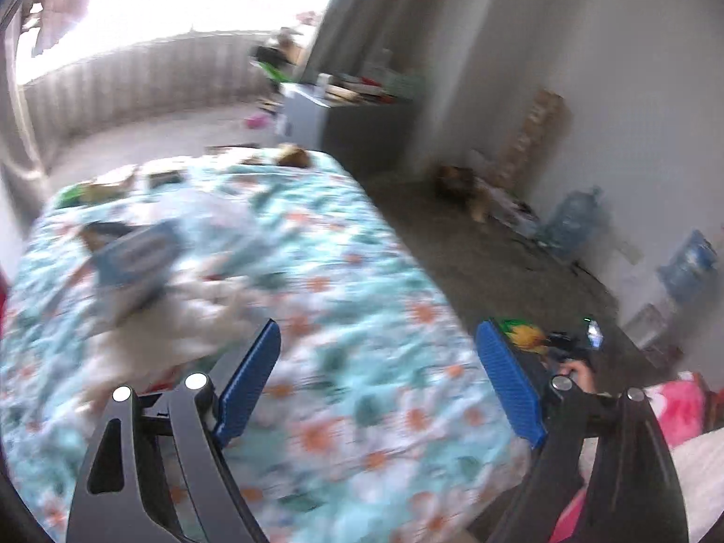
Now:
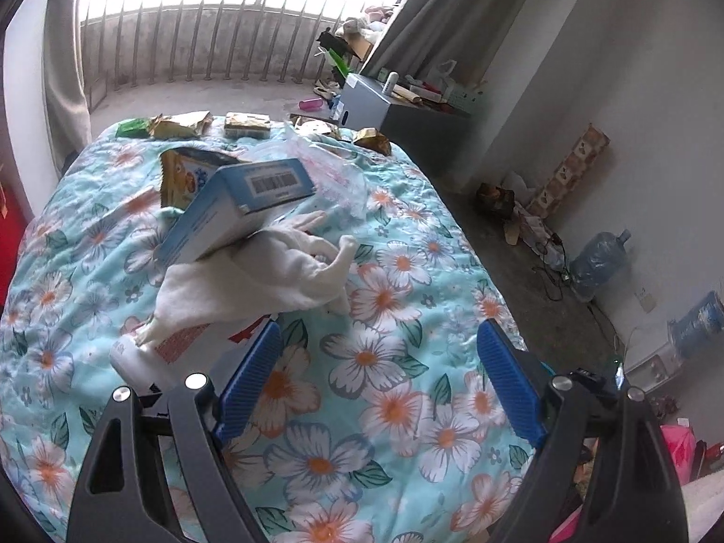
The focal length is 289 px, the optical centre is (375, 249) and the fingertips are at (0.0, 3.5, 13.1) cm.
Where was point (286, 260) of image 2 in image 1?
[180, 315]
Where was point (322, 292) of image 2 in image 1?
[220, 337]
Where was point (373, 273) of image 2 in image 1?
[286, 301]
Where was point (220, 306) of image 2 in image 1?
[132, 367]
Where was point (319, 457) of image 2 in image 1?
[247, 487]
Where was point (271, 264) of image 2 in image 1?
[170, 320]
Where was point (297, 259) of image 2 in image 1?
[189, 312]
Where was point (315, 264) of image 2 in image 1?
[212, 311]
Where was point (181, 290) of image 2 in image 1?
[100, 358]
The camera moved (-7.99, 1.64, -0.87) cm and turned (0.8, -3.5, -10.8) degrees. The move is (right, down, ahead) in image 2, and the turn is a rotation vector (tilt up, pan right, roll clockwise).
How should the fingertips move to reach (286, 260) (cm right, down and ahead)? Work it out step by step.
In image 1: (180, 315)
Lens distortion: too large to triangulate
Depth ≈ 20.2 cm
Right of the camera ≈ -6.5 cm
Down from the camera ≈ 0.8 cm
From the fingertips = (right, down, depth) - fingertips = (-6.5, 0.8, 20.2) - (0.0, 3.5, 13.1) = (-6.5, -2.7, 7.1) cm
Between the fingers? no
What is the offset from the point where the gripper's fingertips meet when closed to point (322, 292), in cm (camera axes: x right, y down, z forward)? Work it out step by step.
In image 1: (220, 337)
Lens distortion: too large to triangulate
Depth ≈ 20.1 cm
Right of the camera ≈ -3.8 cm
Down from the camera ≈ 3.1 cm
From the fingertips = (right, down, depth) - fingertips = (-3.8, 3.1, 20.1) - (0.0, 3.5, 13.1) = (-3.8, -0.4, 7.0) cm
Between the fingers? no
